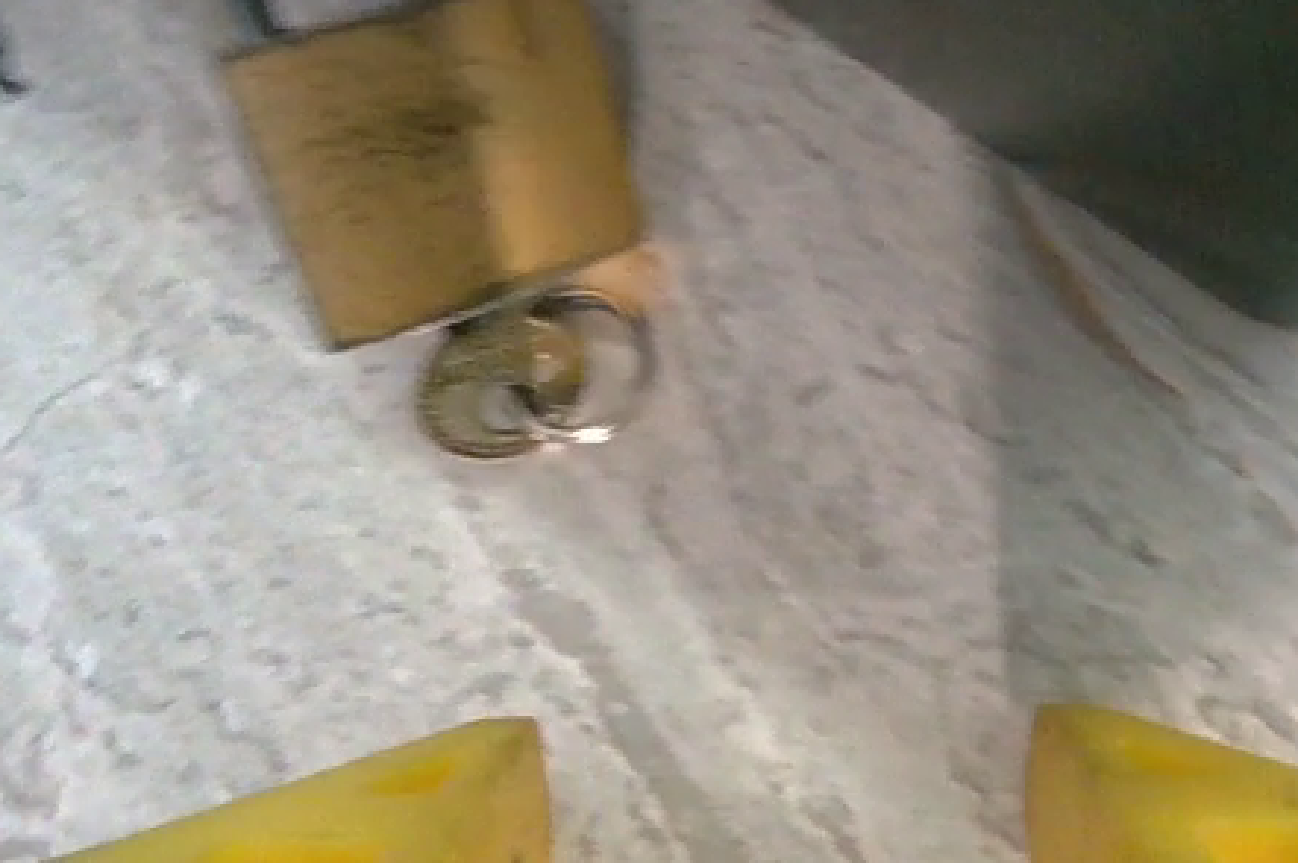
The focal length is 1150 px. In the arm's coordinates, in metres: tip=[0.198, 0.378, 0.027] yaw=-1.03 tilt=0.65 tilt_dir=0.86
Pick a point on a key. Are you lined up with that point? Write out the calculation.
Key: pixel (515, 386)
Where the gripper would land, going straight down: (813, 748)
Error right in the image ≈ -0.029 m
Error up in the image ≈ 0.034 m
Image right, in the arm's axes = (cos(yaw), sin(yaw)) = (cos(-1.03), sin(-1.03)) = (0.515, -0.857)
Image up, in the arm's axes = (-sin(yaw), cos(yaw)) = (0.857, 0.515)
Move = error right × image right + error up × image up = -0.029 × (0.515, -0.857) + 0.034 × (0.857, 0.515) = (0.014, 0.042) m
Goal = tip + move = (0.198, 0.378) + (0.014, 0.042) = (0.212, 0.420) m
Distance to move = √(0.014² + 0.042²) = 0.044 m
Lined up (within 0.02 m)? 0.044 ≥ 0.02, so no
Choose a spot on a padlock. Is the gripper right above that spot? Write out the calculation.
Padlock: pixel (436, 151)
Where the gripper would land, going straight down: (813, 748)
Error right in the image ≈ -0.025 m
Error up in the image ≈ 0.050 m
Image right, in the arm's axes = (cos(yaw), sin(yaw)) = (cos(-1.03), sin(-1.03)) = (0.515, -0.857)
Image up, in the arm's axes = (-sin(yaw), cos(yaw)) = (0.857, 0.515)
Move = error right × image right + error up × image up = -0.025 × (0.515, -0.857) + 0.050 × (0.857, 0.515) = (0.030, 0.047) m
Goal = tip + move = (0.198, 0.378) + (0.030, 0.047) = (0.228, 0.425) m
Distance to move = √(0.030² + 0.047²) = 0.056 m
Lined up (within 0.02 m)? 0.056 ≥ 0.02, so no
